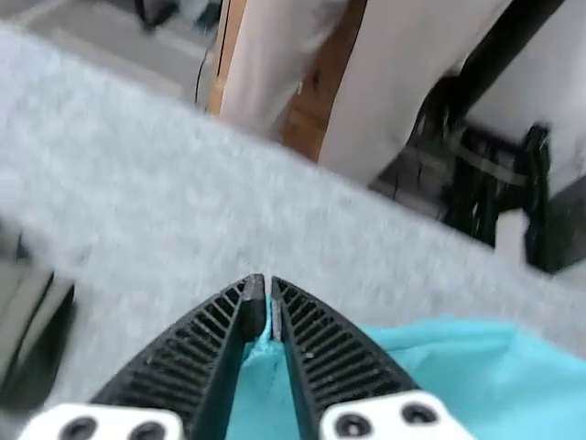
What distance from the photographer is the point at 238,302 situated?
115mm

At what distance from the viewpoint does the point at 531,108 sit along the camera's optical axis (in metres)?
1.112

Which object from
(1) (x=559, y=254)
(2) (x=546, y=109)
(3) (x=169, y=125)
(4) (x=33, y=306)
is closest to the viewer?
(4) (x=33, y=306)

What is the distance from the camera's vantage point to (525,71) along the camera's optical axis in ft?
3.505

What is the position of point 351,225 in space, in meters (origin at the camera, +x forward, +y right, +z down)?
(0.315, 0.052, 0.008)

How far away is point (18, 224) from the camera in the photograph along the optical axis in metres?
0.266

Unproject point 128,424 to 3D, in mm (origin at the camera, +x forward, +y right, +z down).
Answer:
(70, -26, 35)

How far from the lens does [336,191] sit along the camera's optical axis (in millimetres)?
330

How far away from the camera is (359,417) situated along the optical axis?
73mm

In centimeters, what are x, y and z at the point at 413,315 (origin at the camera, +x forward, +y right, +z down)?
(28.4, 8.9, 6.8)

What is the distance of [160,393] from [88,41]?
131.6 centimetres

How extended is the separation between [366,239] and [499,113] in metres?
1.066

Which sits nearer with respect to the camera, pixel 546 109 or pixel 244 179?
pixel 244 179

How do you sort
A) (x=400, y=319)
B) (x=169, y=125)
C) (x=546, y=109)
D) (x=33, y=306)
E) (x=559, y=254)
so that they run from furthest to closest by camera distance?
(x=546, y=109) > (x=559, y=254) > (x=169, y=125) > (x=400, y=319) > (x=33, y=306)

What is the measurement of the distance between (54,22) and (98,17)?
121mm

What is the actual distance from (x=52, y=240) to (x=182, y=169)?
0.099 m

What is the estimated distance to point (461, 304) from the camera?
296 millimetres

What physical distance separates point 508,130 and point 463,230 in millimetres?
373

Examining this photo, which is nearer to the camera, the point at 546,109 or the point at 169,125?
the point at 169,125

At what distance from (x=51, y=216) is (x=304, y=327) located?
0.760 ft

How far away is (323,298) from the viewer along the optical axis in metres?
0.279

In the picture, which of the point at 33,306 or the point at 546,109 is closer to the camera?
the point at 33,306

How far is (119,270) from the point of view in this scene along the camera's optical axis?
0.860 ft
